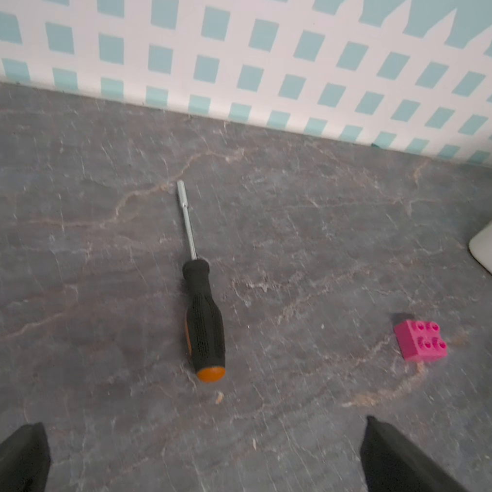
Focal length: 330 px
Relative to the hand, does the pink brick fall on the left or right?
A) right
B) left
A

Figure out the distance from the fingertips to the black-and-orange screwdriver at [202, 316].
A) 0.29 m
B) 0.16 m
B

